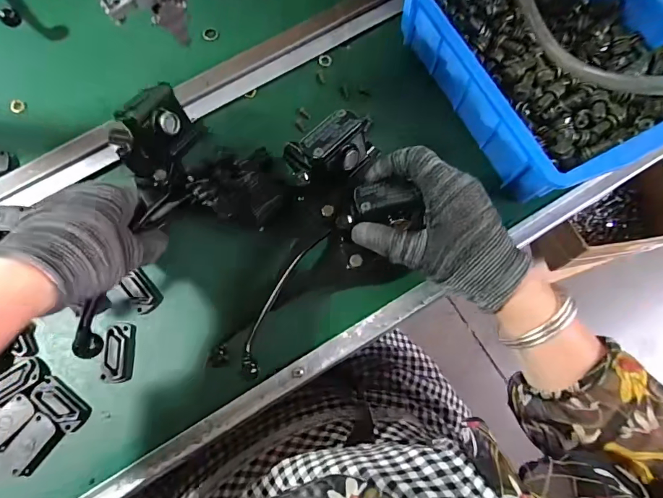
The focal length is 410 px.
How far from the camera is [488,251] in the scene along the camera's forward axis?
0.278m

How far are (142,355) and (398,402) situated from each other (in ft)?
0.826

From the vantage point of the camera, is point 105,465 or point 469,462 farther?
point 105,465

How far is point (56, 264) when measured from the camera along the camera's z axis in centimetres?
22.7

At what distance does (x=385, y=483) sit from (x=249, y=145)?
11.67 inches

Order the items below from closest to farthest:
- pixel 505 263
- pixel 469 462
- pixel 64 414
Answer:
pixel 469 462, pixel 505 263, pixel 64 414

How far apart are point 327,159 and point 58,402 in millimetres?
300

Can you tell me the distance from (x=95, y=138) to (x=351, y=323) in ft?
0.988

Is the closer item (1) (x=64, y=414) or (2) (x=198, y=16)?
(1) (x=64, y=414)

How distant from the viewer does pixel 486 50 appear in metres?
0.367

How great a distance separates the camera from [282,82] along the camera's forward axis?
1.324 feet

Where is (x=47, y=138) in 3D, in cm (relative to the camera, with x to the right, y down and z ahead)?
(-28.4, -11.1, 39.7)

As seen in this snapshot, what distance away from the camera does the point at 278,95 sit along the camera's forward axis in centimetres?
40.0

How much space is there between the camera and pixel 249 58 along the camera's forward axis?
406 millimetres

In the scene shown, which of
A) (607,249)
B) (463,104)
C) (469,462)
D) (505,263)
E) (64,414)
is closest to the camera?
(469,462)

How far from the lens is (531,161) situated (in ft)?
1.066

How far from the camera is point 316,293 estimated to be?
360 mm

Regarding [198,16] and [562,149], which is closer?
[562,149]

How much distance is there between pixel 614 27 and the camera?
0.363 m

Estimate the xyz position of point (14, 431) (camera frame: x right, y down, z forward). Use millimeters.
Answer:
(-259, 148, 330)

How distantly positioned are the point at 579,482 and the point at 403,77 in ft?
1.174

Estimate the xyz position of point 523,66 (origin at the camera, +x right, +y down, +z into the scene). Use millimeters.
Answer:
(168, -161, 354)

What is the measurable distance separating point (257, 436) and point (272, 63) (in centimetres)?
36.5
